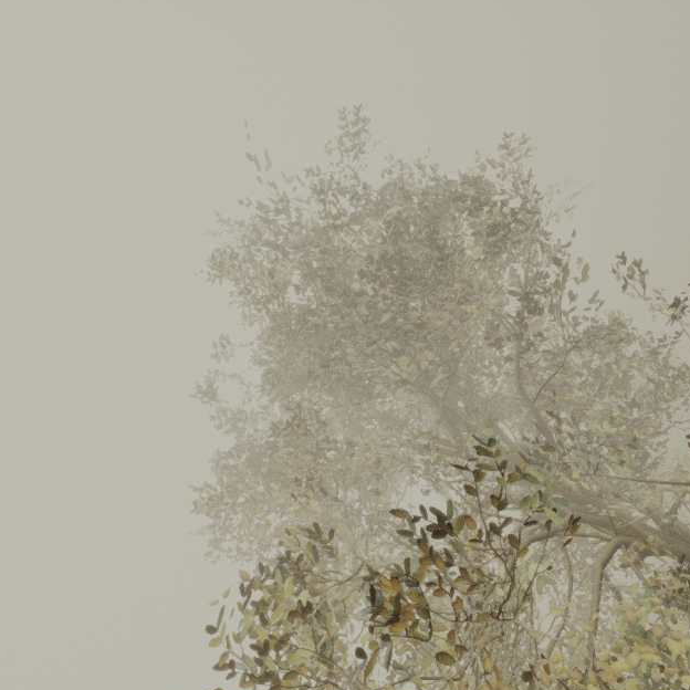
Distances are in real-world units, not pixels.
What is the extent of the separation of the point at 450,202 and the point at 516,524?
22.5 feet

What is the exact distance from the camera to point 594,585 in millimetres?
3912

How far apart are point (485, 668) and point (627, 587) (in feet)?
8.19

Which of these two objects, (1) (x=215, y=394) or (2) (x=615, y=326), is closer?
(2) (x=615, y=326)

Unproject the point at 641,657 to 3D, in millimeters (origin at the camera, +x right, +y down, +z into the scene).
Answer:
(2359, 2480, 2802)

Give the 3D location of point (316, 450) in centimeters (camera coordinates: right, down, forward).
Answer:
(-46, 172, 576)

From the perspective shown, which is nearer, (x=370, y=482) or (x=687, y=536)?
(x=687, y=536)

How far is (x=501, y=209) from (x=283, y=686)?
6.22 meters

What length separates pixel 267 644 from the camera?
2578 millimetres

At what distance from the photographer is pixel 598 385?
7.65 meters

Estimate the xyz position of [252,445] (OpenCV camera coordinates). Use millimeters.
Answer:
(-2272, 2463, 8684)

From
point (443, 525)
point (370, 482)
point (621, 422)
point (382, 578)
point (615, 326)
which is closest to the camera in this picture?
point (382, 578)

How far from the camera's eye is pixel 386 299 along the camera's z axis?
233 inches

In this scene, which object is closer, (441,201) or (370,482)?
(441,201)

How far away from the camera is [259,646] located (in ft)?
8.42

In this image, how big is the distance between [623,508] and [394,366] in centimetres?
433

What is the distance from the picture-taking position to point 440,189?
17.6 feet

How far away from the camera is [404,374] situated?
608 centimetres

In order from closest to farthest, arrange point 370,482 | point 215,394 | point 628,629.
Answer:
point 628,629 < point 215,394 < point 370,482

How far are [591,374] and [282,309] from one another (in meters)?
7.37

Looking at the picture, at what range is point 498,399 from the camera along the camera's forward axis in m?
10.7

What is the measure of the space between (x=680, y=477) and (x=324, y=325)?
8733 mm

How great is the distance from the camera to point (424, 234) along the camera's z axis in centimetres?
553
